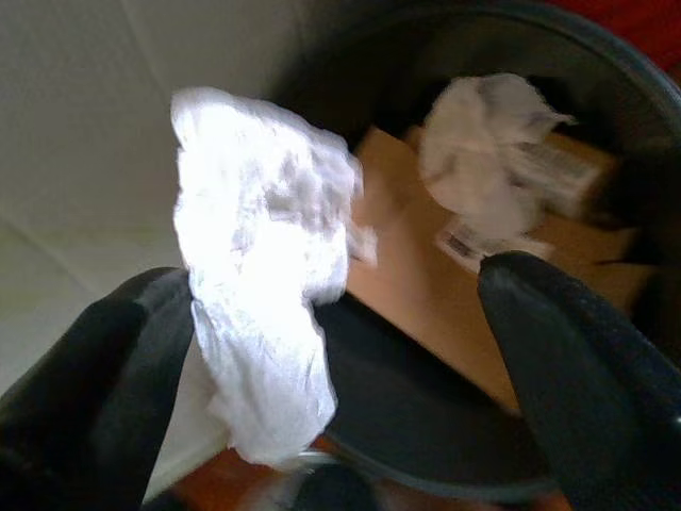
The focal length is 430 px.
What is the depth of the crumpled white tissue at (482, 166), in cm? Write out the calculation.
True span ≈ 10.0 cm
Edges: (465, 221), (513, 74)
Apparent span = √((513 - 465)² + (221 - 74)²) = 155 px
Distance = focal length · true span / apparent span = 430 · 10.0 / 155 = 27.7 cm
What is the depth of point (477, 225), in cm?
30.3
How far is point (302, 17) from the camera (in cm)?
26.9
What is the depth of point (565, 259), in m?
0.286
